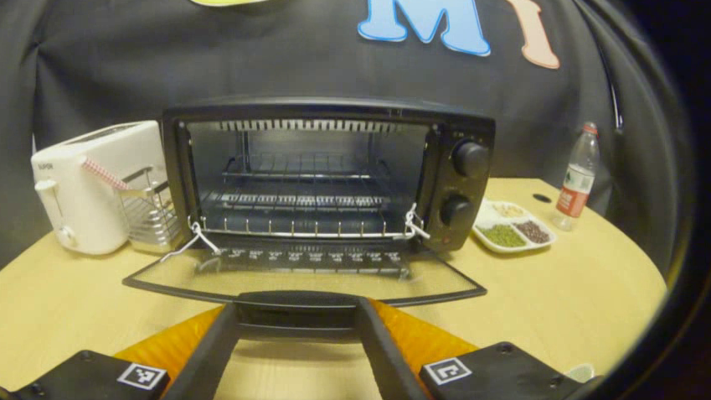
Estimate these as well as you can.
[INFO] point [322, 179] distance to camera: 17.5 inches
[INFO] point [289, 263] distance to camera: 11.7 inches
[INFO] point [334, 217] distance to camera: 14.0 inches
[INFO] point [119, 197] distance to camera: 9.3 inches
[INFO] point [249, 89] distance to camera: 18.9 inches
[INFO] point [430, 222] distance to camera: 11.7 inches
